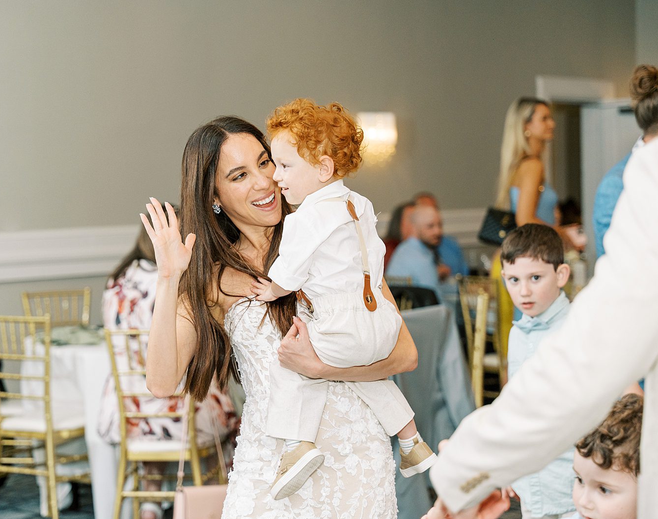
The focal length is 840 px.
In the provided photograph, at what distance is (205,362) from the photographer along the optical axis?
184 centimetres

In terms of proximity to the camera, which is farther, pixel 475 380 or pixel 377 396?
pixel 475 380

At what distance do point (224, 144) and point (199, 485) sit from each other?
1.94 metres

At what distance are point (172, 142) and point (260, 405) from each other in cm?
447

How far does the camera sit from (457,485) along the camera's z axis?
98 centimetres

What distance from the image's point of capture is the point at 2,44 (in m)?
5.30

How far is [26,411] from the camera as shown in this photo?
434 cm

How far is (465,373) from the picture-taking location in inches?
157

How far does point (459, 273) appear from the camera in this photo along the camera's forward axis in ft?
22.6

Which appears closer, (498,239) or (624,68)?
(498,239)

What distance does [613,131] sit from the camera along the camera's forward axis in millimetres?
9482

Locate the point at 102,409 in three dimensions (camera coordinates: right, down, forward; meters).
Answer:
(-1.07, 0.71, 3.98)

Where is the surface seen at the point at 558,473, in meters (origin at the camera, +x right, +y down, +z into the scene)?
(0.60, 0.56, 2.22)

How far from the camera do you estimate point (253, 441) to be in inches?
70.2

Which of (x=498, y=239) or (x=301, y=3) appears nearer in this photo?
(x=498, y=239)

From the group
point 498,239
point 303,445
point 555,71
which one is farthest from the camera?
point 555,71

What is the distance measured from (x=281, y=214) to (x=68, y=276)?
12.9 ft

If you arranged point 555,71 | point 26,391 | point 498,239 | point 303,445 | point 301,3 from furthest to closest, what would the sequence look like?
point 555,71
point 301,3
point 498,239
point 26,391
point 303,445

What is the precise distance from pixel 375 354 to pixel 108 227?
429 cm

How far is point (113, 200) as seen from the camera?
18.9ft

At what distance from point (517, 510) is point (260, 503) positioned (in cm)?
281

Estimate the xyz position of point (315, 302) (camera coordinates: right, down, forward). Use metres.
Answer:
(-0.03, 0.09, 1.78)

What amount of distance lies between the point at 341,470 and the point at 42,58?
449 centimetres
